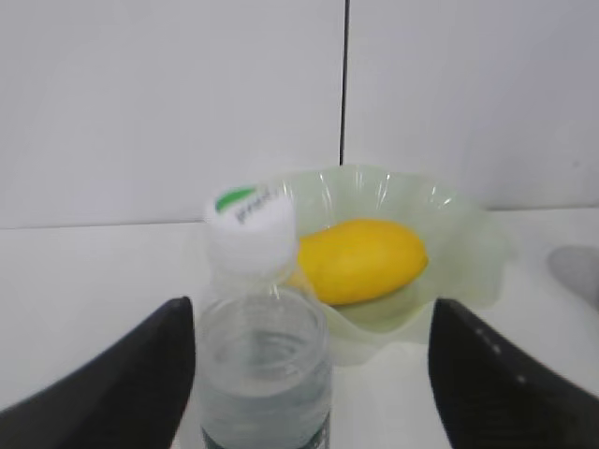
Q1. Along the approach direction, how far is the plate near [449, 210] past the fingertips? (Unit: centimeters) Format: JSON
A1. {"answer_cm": 26.5}

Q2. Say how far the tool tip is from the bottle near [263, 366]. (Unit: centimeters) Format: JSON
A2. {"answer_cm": 5.8}

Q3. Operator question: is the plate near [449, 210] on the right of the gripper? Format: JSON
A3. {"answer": true}

